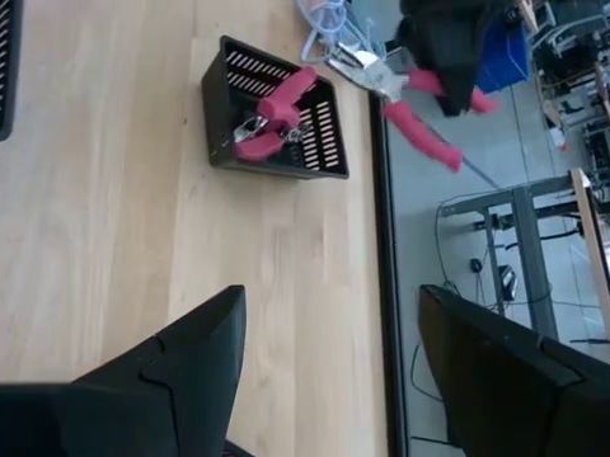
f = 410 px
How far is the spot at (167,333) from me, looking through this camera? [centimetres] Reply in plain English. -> The estimated depth of the spot at (167,333) from the camera is 8 centimetres.
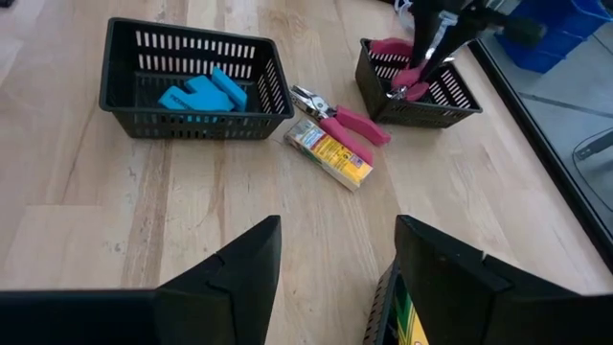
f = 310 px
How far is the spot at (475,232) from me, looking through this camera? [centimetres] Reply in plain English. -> The estimated depth of the spot at (475,232) from the camera is 36 centimetres.
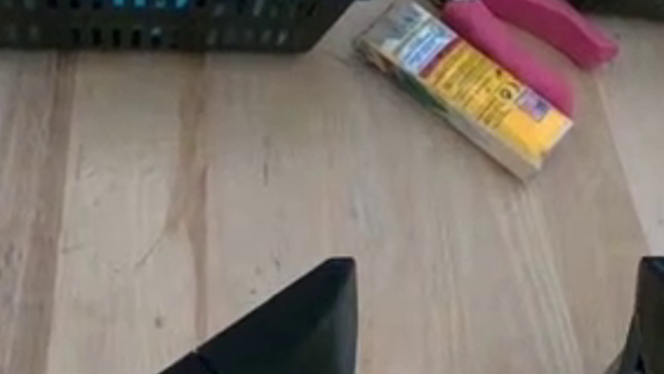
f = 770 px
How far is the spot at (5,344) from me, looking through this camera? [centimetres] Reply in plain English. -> The estimated depth of the spot at (5,344) from the camera is 25 centimetres.
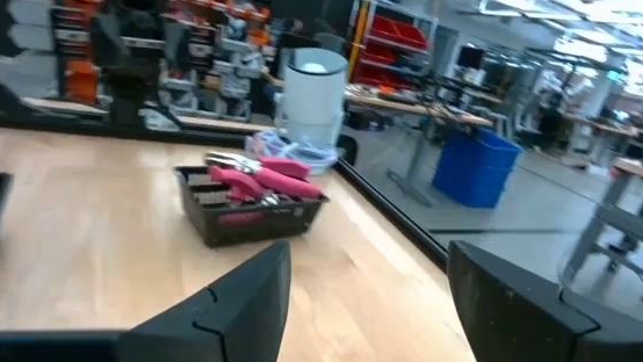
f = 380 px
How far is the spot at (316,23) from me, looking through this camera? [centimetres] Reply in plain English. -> The estimated depth of the spot at (316,23) from the camera is 315 centimetres.
